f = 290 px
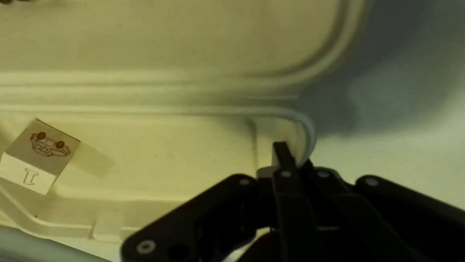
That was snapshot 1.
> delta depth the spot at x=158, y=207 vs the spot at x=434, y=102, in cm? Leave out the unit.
8.4
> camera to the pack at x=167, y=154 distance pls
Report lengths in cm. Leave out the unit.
20.7
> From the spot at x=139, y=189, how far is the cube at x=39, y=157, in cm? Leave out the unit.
7.5
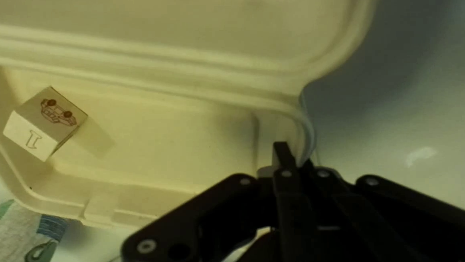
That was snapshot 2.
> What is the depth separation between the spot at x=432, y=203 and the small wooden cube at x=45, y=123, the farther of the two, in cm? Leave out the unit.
8.0
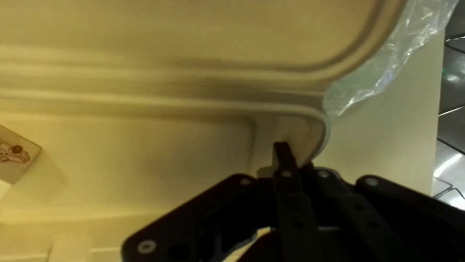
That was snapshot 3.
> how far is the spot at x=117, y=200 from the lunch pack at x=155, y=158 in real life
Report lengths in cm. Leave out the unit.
4.9
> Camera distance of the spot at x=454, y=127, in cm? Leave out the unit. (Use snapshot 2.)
19.9
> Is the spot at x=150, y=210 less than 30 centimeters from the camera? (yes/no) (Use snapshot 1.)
yes
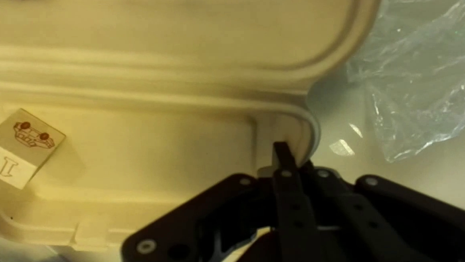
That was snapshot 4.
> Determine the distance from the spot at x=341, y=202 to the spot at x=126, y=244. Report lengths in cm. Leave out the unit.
6.9
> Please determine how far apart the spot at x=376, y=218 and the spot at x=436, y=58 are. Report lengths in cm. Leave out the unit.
20.9
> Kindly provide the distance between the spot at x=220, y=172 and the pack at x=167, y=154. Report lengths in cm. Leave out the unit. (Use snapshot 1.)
4.0
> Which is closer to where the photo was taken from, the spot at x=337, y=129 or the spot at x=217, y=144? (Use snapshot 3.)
spot at x=217, y=144
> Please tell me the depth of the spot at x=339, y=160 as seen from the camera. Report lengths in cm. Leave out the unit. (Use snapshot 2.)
22.5
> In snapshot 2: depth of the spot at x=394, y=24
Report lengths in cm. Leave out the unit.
16.5
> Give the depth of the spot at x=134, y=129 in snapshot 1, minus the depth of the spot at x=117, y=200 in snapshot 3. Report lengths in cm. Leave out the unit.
-2.9
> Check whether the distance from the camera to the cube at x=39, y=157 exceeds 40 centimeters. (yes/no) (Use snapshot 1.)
no
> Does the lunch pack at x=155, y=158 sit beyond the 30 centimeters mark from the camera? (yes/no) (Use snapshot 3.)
no
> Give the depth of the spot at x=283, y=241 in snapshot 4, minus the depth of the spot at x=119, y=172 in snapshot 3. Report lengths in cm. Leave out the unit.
-13.5
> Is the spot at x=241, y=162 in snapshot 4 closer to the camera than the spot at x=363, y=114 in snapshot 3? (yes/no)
yes
